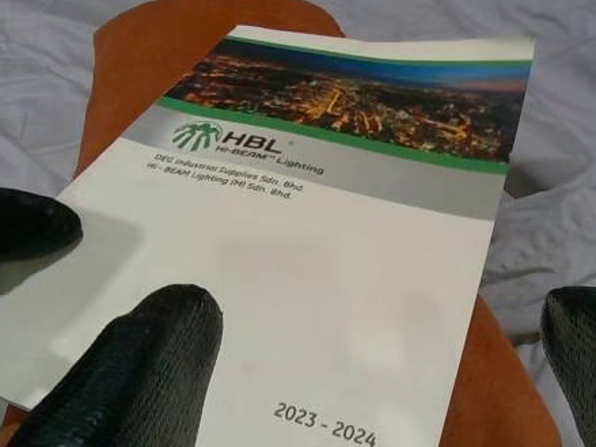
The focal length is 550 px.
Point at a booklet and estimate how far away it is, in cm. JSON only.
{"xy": [311, 178], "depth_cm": 16.6}
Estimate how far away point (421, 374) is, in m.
0.126
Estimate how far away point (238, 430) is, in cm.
11.9
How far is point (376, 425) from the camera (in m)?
0.121
